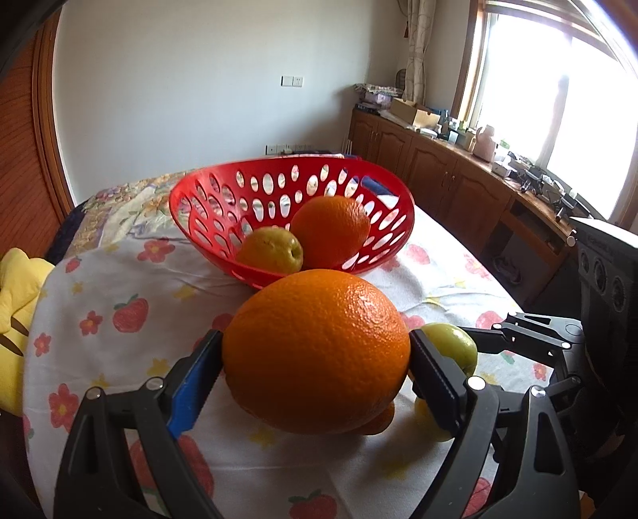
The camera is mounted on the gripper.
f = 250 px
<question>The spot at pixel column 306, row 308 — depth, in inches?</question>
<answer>3.4</answer>
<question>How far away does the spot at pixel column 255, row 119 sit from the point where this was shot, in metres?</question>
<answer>1.630</answer>
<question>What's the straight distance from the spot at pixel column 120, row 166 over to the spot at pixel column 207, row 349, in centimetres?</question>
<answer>210.5</answer>
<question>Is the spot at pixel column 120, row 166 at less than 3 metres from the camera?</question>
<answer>Yes</answer>
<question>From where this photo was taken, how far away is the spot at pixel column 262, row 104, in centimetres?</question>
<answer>156.4</answer>
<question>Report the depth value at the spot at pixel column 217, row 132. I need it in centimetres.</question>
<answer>157.6</answer>
